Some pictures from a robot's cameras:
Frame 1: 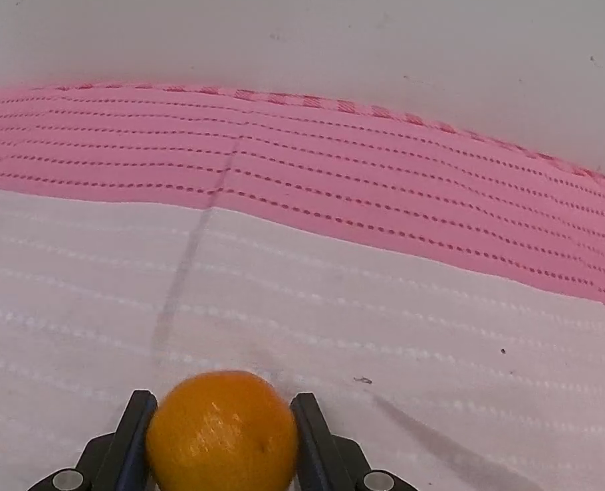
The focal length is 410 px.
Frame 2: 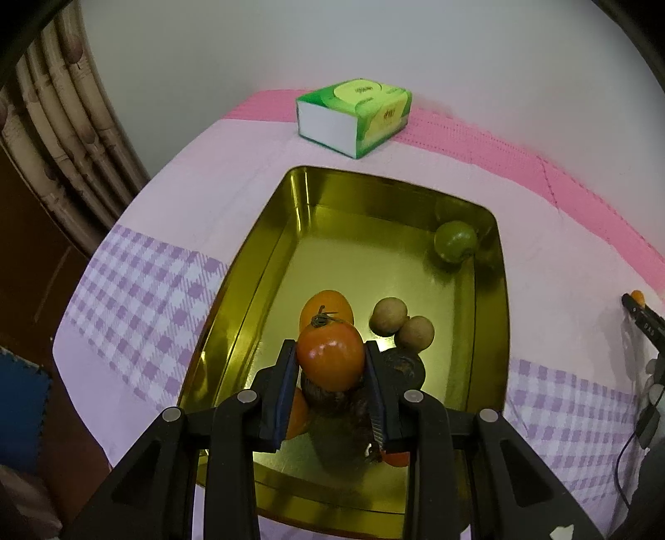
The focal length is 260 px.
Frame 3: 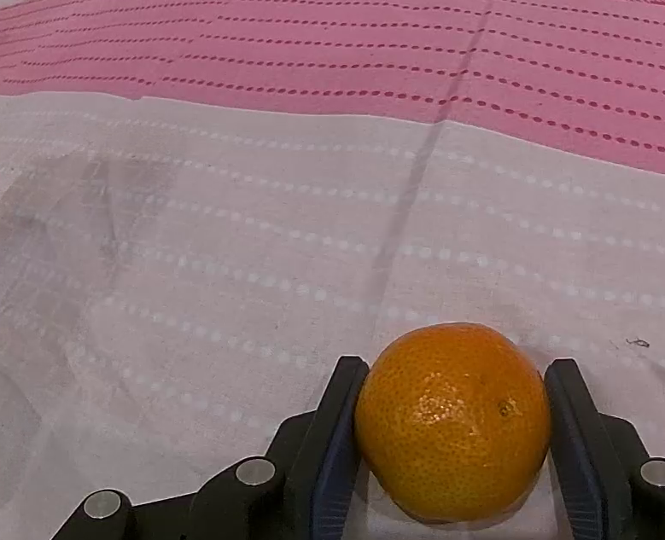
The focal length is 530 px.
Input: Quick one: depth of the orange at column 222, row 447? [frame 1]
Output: Around 8.4 centimetres.
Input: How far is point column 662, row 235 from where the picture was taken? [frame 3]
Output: Around 13.8 centimetres.
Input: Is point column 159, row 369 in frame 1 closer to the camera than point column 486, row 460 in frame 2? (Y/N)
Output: N.
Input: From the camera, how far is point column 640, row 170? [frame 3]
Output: Around 15.5 centimetres.
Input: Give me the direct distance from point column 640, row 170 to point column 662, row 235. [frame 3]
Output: Around 3.0 centimetres.
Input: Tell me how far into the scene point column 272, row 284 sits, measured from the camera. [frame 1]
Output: Around 16.1 centimetres.
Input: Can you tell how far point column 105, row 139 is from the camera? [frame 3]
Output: Around 21.5 centimetres.
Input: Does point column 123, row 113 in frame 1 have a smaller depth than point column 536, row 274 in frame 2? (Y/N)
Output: N.
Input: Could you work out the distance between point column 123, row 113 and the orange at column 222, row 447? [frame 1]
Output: Around 23.9 centimetres.
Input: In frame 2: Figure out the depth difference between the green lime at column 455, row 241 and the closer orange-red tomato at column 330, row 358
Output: Around 8.4 centimetres.
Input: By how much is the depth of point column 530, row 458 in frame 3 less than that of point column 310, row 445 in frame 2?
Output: 5.0 centimetres.
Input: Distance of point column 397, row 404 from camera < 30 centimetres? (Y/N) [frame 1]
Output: Y.
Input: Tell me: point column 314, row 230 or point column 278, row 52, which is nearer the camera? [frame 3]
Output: Point column 314, row 230.
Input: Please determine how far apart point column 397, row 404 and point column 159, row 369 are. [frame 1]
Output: Around 8.2 centimetres.
